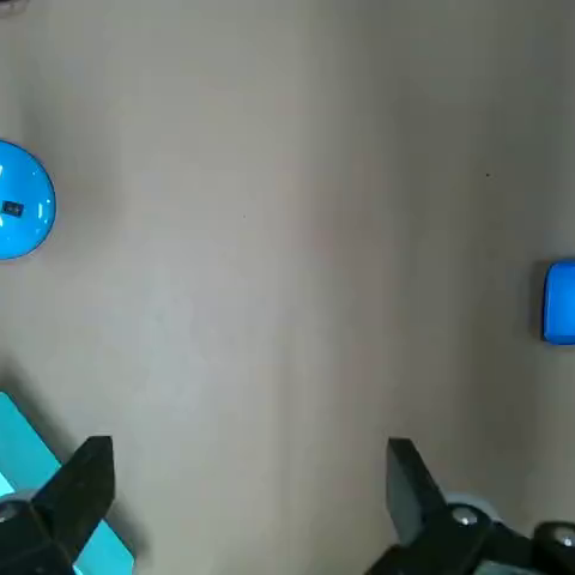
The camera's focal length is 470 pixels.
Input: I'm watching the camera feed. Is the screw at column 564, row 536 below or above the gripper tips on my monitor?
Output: below
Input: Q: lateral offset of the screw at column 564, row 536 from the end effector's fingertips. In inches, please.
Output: right by 2.5
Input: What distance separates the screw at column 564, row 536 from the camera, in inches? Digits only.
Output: 3.5
